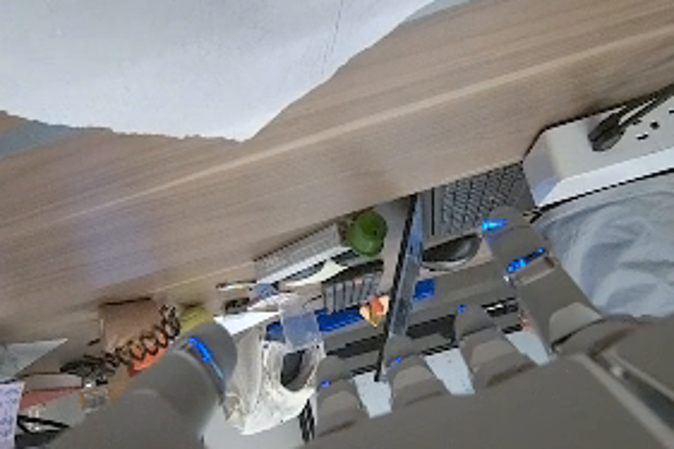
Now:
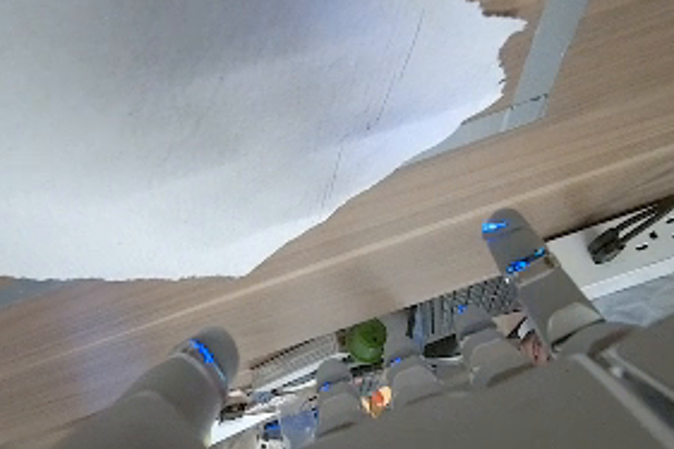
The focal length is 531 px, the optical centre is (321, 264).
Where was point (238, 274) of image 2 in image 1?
[241, 138]
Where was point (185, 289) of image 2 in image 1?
[190, 150]
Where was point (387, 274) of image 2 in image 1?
[387, 154]
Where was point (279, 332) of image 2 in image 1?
[281, 212]
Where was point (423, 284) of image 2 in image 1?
[423, 169]
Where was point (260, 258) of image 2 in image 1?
[263, 120]
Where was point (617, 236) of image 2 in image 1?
[617, 122]
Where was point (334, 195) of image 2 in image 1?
[336, 51]
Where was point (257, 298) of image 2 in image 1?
[259, 170]
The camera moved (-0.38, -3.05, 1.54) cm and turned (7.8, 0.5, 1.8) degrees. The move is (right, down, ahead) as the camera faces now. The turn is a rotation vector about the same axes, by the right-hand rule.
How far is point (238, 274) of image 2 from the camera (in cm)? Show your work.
Same point in image 1: (241, 138)
Lens distortion: small, but non-square pixels can throw off triangulation
Depth ≈ 32.1 cm
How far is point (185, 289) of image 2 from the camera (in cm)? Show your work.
Same point in image 1: (190, 150)
Lens distortion: small, but non-square pixels can throw off triangulation
Depth ≈ 32.0 cm
